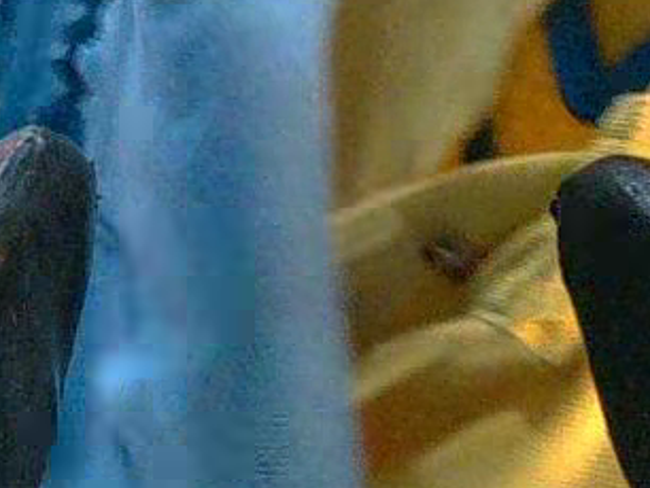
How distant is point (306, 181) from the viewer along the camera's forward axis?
0.381 feet

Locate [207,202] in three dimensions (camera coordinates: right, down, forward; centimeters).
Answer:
(-1.6, -0.6, 11.8)

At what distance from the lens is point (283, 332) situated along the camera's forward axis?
11.0cm

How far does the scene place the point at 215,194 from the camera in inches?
4.62

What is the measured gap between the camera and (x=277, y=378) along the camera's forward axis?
108mm

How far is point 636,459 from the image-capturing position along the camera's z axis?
0.299 ft

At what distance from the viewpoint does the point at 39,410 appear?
0.273 ft

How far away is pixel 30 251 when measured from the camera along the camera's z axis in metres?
0.076

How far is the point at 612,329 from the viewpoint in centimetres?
9.4

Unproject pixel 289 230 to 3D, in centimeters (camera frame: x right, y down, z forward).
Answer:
(-0.5, -0.2, 11.4)

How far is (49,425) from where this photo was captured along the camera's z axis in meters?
0.089

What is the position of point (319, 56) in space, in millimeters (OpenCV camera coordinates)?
(-1, -27, 124)
